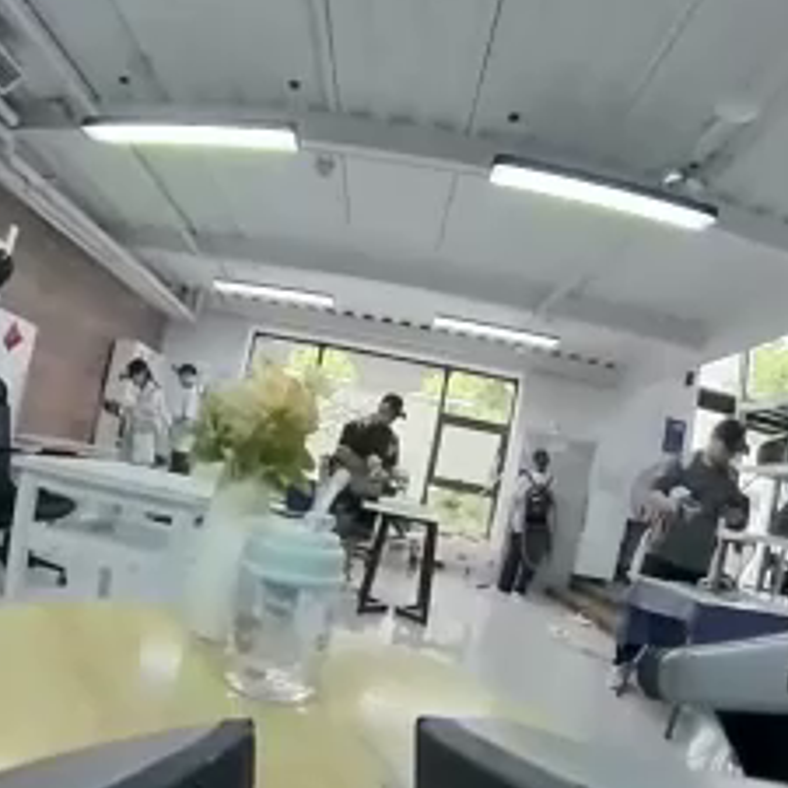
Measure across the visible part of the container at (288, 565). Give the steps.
Actual size ~ 8.0 cm
Edge pixels: (237, 603), (331, 617)
Size in the image = sqrt((331 - 237)**2 + (617 - 603)**2) = 95 px
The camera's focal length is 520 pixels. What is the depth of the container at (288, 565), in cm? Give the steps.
Distance from the camera = focal length * actual size / size in the image = 520 * 8.0 / 95 = 43.8 cm
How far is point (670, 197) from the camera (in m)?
2.229
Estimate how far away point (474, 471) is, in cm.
502.8
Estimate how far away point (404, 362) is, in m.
5.113
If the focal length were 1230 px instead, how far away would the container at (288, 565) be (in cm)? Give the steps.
Distance from the camera = focal length * actual size / size in the image = 1230 * 8.0 / 95 = 103.6 cm
